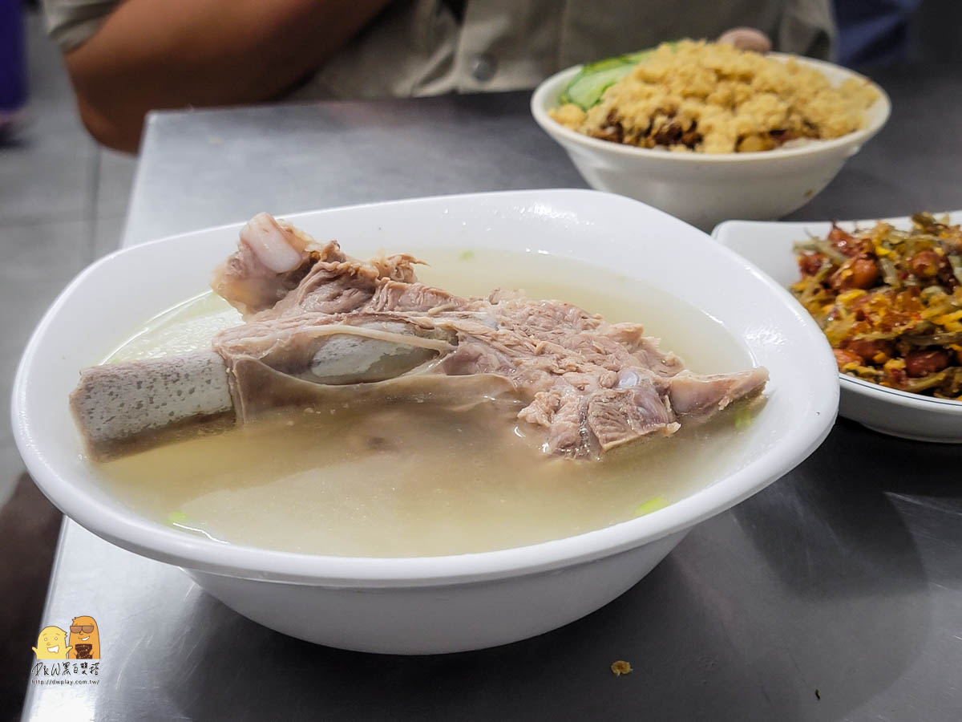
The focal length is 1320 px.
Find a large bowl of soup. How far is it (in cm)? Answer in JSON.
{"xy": [446, 478], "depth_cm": 31.9}
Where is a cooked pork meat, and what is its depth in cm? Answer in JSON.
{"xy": [424, 353], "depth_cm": 33.9}
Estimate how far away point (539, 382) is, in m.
0.334
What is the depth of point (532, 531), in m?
0.302
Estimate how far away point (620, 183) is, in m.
0.481
